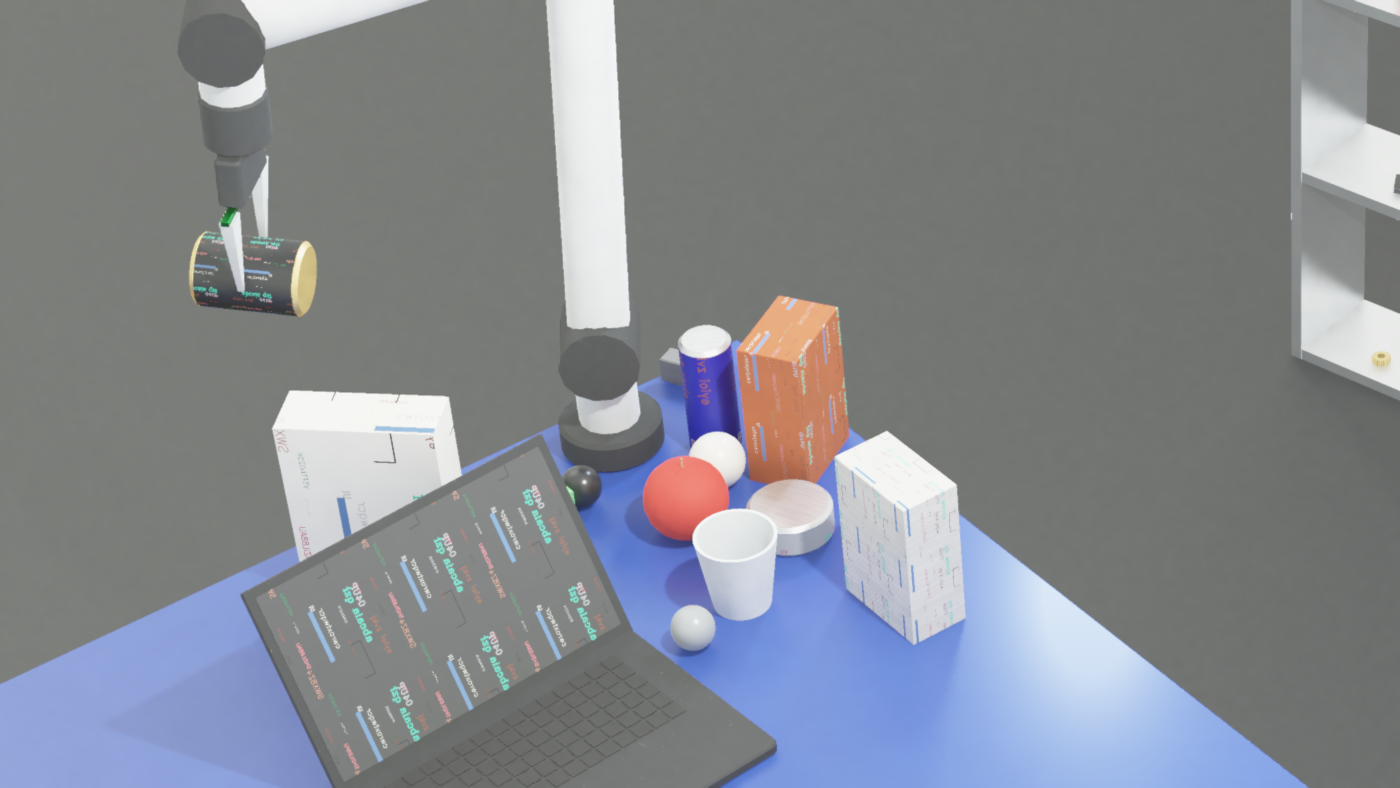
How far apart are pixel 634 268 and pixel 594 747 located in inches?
90.37

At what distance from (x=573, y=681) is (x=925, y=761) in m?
0.35

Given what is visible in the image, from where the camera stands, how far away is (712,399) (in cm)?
367.8

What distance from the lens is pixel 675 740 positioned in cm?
337.0

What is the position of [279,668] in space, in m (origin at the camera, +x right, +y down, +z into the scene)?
(-0.380, 0.248, 3.335)

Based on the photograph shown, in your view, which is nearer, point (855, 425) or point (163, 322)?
point (855, 425)

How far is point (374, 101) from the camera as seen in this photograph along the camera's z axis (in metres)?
6.08

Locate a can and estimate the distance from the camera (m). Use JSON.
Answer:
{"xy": [796, 515], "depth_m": 3.583}

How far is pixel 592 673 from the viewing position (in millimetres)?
3455

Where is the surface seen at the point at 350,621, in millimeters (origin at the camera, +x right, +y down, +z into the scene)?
(-319, 208, 3370)

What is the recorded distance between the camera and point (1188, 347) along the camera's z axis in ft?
17.43

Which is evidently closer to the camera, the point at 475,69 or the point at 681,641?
the point at 681,641

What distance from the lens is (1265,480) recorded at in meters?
5.05

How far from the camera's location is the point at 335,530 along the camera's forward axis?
11.700 feet

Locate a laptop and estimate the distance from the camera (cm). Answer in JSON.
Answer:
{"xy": [488, 651], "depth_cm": 343.2}

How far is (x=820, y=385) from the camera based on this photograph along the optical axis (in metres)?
3.64

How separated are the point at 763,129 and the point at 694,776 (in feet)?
8.79

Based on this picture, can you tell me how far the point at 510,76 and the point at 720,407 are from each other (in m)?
2.50
